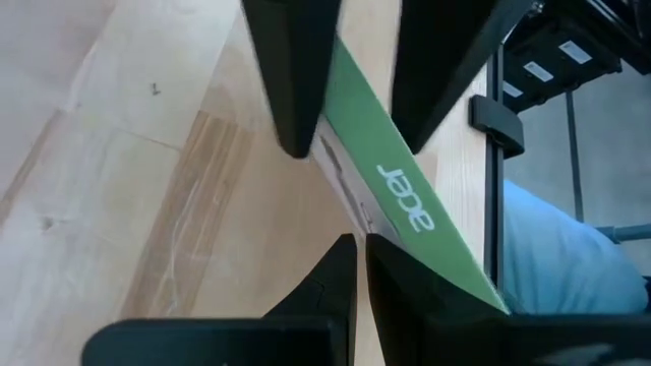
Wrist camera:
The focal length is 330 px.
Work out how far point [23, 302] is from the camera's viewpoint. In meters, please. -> 0.107 m
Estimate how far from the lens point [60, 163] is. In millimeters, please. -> 121 mm
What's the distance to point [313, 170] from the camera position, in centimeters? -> 16.8 cm
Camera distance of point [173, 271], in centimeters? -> 12.8 cm
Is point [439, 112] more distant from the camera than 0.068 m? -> Yes
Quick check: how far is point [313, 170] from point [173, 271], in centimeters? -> 7.8 cm
